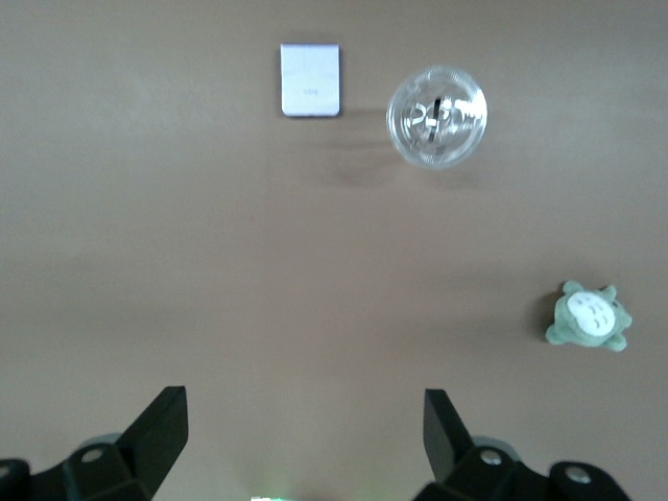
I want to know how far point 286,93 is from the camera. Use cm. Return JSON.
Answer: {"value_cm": 51.9}
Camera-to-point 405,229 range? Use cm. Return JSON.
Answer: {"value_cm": 56.7}
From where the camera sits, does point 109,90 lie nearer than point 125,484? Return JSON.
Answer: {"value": false}
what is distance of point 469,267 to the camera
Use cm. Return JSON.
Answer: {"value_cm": 57.9}
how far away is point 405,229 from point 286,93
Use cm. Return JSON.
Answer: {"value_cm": 24.1}
